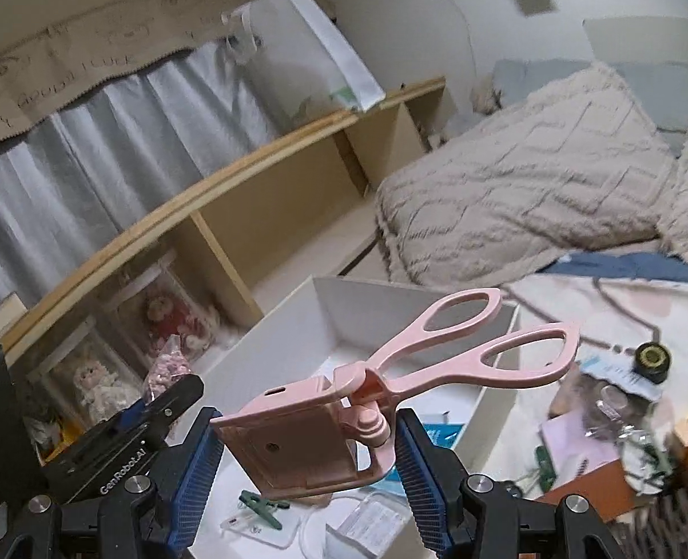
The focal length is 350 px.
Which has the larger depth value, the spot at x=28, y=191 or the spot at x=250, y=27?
The spot at x=250, y=27.
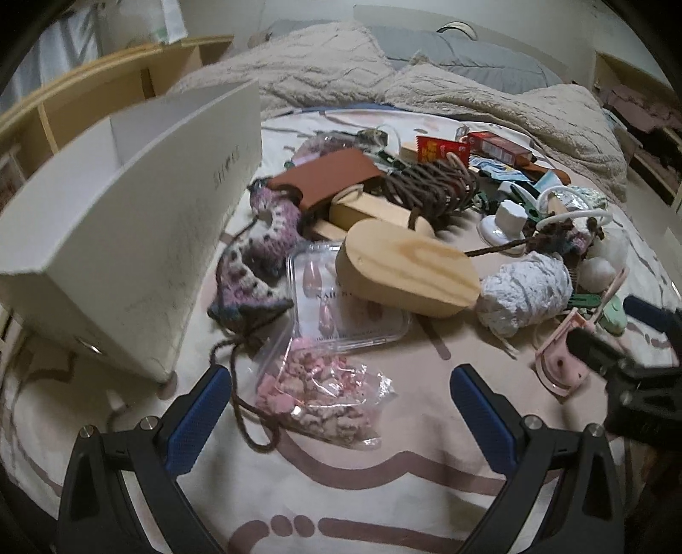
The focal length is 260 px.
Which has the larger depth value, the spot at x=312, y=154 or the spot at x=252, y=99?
The spot at x=312, y=154.
